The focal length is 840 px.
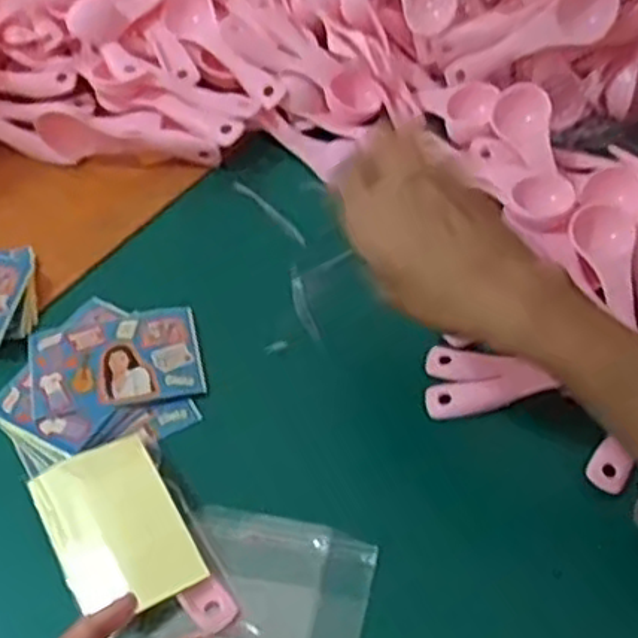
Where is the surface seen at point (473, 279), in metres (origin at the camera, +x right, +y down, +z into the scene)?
(0.066, -0.015, 0.362)

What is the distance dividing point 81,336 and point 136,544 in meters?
0.138

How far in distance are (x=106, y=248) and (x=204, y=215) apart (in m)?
0.064

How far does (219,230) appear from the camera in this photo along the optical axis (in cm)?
53.9

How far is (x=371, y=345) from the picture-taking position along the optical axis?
46.6 cm

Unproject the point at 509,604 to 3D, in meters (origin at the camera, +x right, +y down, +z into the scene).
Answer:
(0.104, 0.156, 0.433)

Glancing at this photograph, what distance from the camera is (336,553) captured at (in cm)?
39.0

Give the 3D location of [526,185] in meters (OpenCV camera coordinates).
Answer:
(0.119, -0.072, 0.496)

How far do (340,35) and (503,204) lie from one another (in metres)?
0.176

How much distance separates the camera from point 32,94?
0.598 meters

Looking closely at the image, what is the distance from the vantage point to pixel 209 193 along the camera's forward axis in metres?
0.554

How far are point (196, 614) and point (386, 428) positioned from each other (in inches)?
6.01

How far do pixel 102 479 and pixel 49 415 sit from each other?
54mm

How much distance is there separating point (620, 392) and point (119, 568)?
23.9 centimetres

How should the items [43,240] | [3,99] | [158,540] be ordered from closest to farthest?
[158,540] < [43,240] < [3,99]

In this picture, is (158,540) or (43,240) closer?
(158,540)

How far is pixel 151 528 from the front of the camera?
1.295ft

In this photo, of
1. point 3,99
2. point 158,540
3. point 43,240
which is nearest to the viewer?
point 158,540

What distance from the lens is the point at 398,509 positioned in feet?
1.535

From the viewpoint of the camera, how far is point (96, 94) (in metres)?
0.591

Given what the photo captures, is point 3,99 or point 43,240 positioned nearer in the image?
point 43,240

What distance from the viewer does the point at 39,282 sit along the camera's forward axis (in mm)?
510
